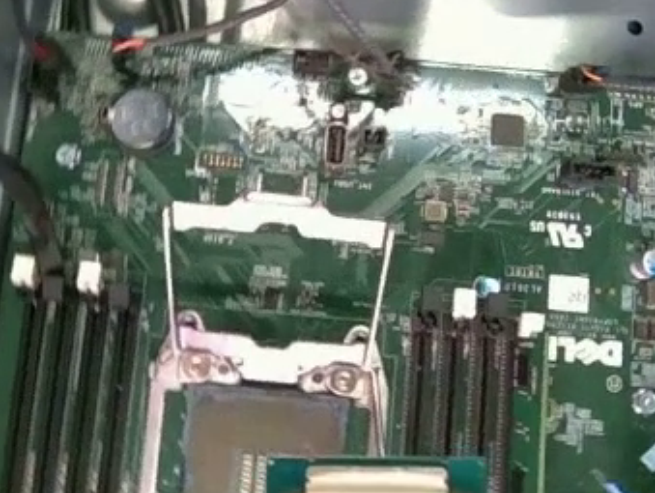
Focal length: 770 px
From where the picture was taken, the green motherboard at x=588, y=377 is about 25.2 cm away.
From the viewpoint of this photo, the spot at pixel x=381, y=370 is 24.7 cm away.
The camera sees the spot at pixel x=654, y=281 at a depth of 25.4 cm.
As the crow flies, the spot at pixel x=381, y=370 to the green motherboard at x=588, y=377 is 6.7 cm.
